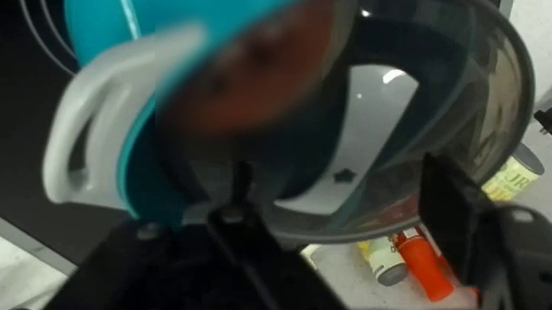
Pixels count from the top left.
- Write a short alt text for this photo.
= A close, blurry view of a turquoise pot and a see-through, dark-rimmed lid above a kitchen surface.
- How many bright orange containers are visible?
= There is one bright orange container.
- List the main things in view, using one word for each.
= pot, lid, handle, gripper, containers
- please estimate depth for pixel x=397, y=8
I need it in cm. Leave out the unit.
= 13.5
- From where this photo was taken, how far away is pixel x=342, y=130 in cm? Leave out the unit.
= 15.2
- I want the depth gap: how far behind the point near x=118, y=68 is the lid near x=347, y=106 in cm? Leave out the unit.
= 3.6
